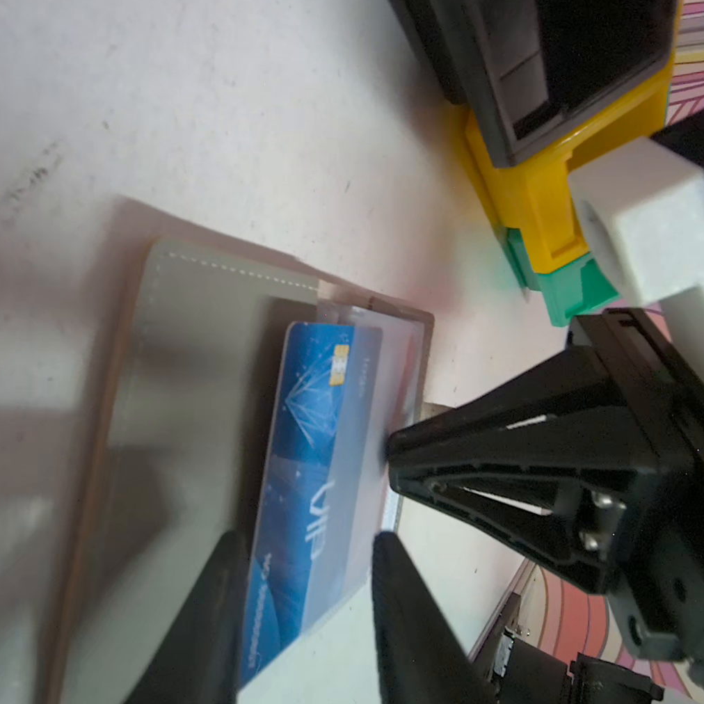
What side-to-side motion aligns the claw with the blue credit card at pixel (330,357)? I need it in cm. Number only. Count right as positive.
+0.8

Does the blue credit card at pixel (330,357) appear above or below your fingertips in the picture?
above

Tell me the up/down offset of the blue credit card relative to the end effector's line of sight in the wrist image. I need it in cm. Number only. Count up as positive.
+1.3

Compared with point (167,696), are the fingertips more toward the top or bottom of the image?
top

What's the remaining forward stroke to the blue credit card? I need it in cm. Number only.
5.1

